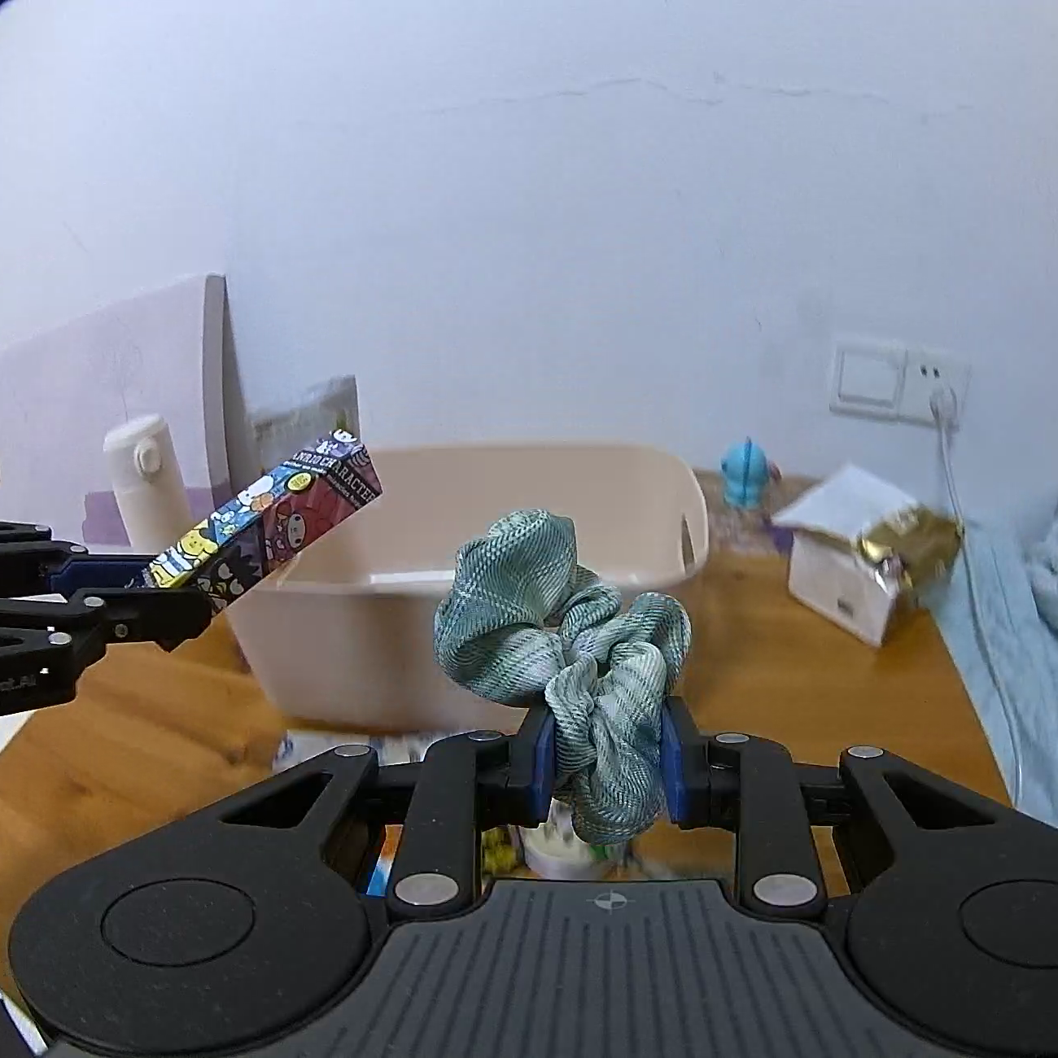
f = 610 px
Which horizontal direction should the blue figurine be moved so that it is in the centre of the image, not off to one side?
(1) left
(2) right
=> 1
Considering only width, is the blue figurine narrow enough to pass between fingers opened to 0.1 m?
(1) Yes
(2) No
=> 1
